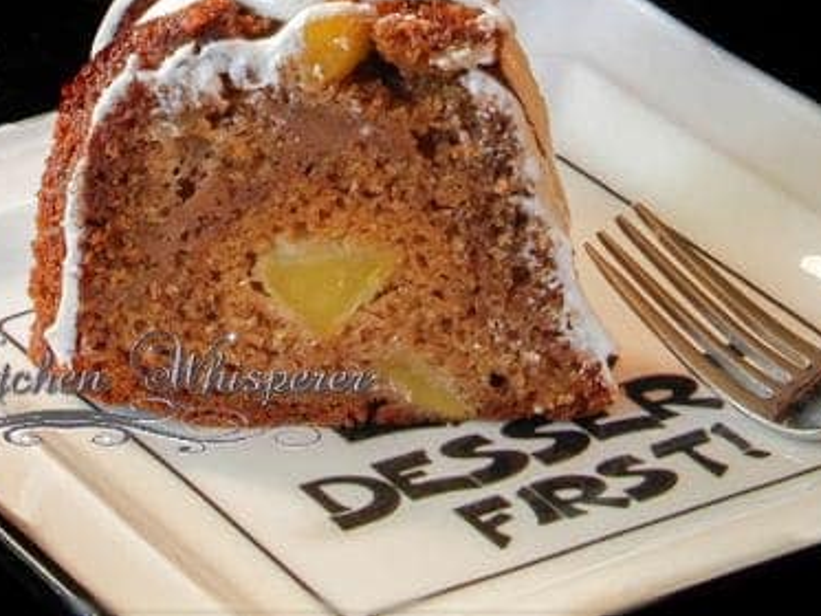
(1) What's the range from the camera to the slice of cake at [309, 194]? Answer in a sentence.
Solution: The scene depth at the slice of cake at [309, 194] is 31.4 inches.
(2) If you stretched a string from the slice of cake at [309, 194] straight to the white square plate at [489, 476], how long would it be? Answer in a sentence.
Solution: The distance separating the slice of cake at [309, 194] and the white square plate at [489, 476] is roughly 2.2 inches.
